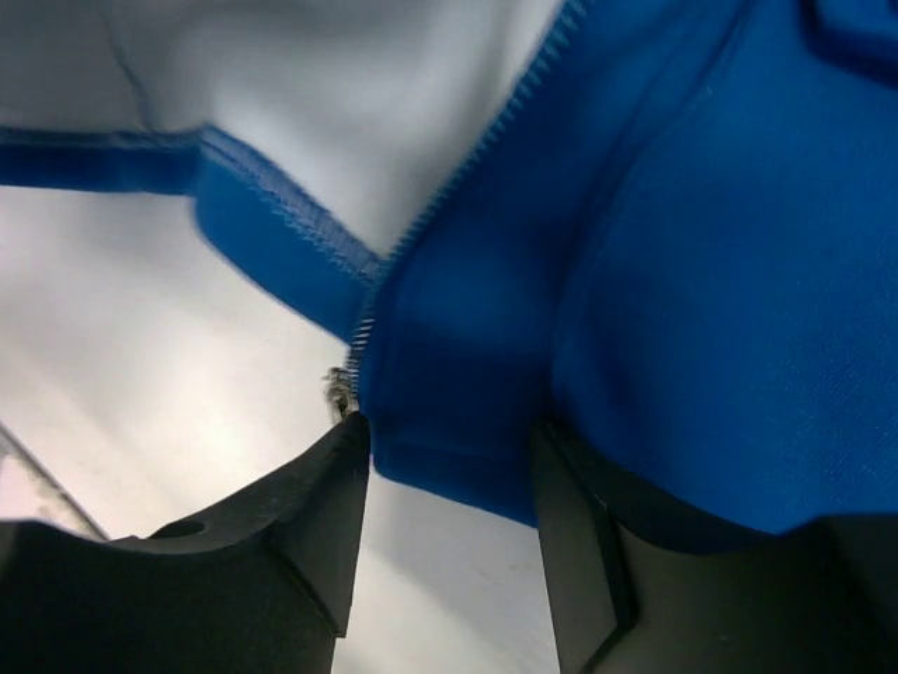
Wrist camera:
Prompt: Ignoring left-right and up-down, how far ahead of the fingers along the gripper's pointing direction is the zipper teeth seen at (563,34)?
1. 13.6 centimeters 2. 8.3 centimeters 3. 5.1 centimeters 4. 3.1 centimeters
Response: 3

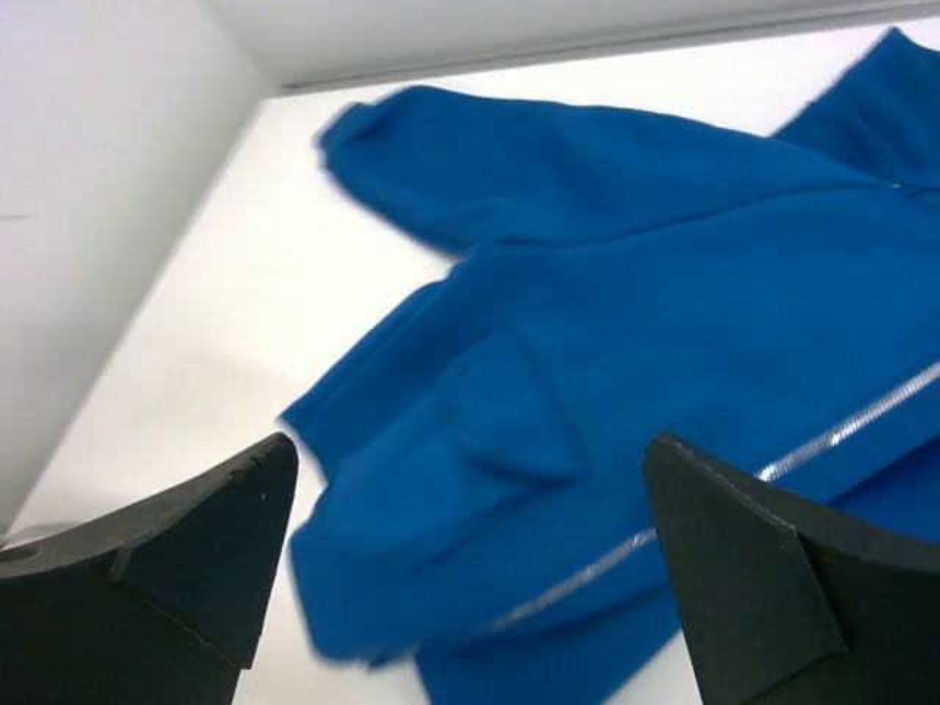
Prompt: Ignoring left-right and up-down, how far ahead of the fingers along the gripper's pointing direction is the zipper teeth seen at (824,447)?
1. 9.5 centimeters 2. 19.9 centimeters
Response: 1

